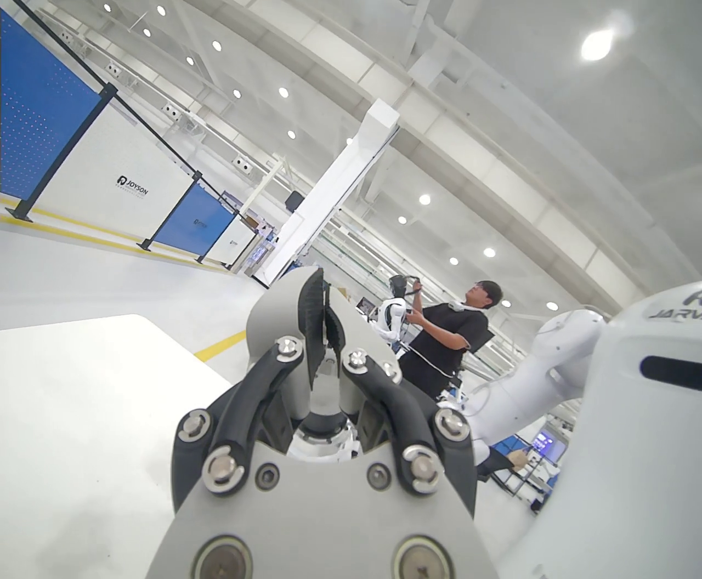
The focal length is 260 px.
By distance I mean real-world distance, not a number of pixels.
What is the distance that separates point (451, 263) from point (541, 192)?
266.8 centimetres

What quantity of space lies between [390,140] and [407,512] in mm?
7160

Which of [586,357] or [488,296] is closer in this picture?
[586,357]

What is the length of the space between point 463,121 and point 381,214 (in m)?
3.06

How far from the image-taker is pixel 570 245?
5.87 metres

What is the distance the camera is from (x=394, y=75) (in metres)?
5.76

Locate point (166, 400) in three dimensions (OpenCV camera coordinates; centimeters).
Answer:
(-29.6, 19.4, 46.0)

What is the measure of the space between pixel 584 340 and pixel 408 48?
7459 millimetres

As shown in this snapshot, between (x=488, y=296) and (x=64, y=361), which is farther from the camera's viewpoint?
(x=488, y=296)

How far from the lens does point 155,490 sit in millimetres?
321

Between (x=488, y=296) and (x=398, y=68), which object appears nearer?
(x=488, y=296)

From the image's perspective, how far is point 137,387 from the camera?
43.7 cm

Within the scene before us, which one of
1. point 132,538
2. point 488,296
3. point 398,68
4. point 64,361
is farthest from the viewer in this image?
point 398,68

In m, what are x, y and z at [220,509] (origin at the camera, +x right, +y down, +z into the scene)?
(-0.028, 0.055, 0.064)

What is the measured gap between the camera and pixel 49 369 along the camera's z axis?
13.61 inches

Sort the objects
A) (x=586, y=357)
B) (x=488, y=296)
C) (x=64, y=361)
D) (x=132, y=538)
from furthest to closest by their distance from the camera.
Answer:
1. (x=488, y=296)
2. (x=586, y=357)
3. (x=64, y=361)
4. (x=132, y=538)

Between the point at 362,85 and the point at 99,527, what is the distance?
25.015 feet

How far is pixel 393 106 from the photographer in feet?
18.87

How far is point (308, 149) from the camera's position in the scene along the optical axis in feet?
25.14

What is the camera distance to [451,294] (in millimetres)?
7534

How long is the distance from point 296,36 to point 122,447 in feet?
27.32

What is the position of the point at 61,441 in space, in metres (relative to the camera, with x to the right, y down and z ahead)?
(-0.321, 0.177, 0.282)

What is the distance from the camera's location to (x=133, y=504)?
0.939ft
